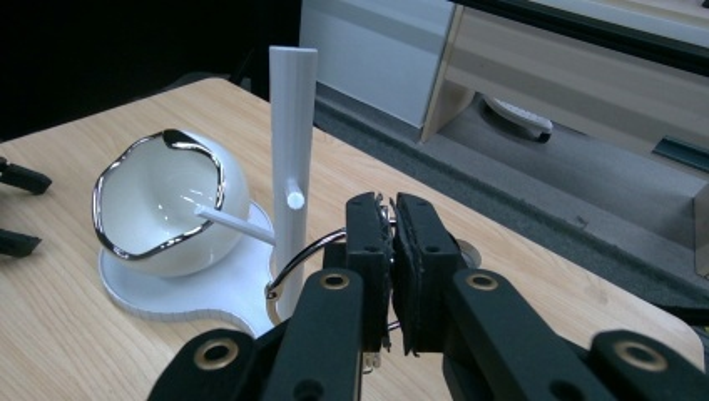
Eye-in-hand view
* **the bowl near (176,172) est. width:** 13 centimeters
